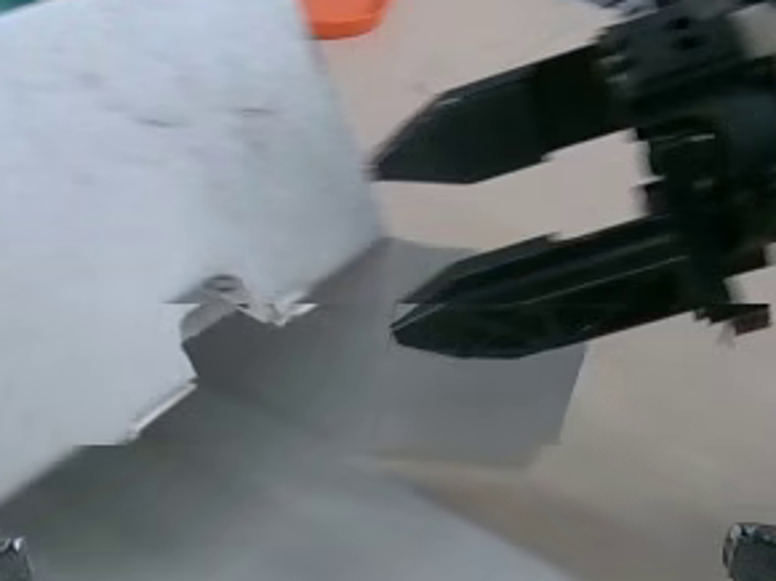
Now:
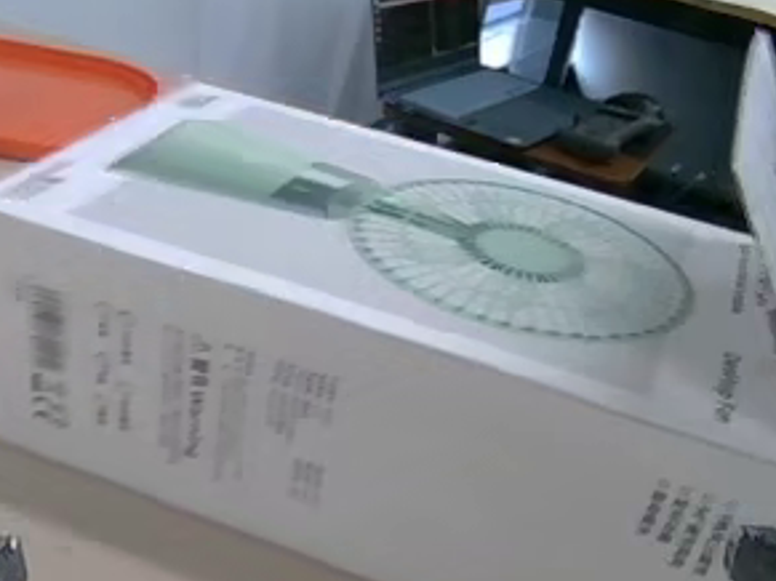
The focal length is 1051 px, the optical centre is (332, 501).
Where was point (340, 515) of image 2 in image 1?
hidden
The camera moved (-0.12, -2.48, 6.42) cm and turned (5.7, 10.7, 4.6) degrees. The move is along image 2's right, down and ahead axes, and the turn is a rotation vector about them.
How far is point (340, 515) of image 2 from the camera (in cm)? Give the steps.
Same point in image 1: hidden, so can't triangulate
Depth ~ 30.9 cm
